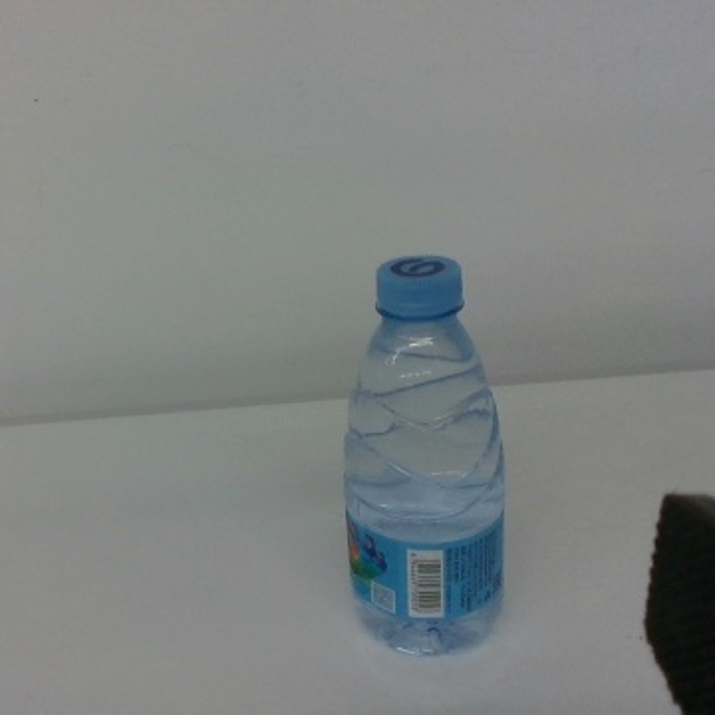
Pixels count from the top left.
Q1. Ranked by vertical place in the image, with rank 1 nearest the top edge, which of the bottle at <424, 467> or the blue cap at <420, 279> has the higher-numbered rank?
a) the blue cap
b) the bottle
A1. b)

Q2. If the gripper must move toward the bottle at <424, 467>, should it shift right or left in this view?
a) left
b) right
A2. b)

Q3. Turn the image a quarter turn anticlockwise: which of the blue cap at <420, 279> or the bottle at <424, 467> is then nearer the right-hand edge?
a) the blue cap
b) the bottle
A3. b)

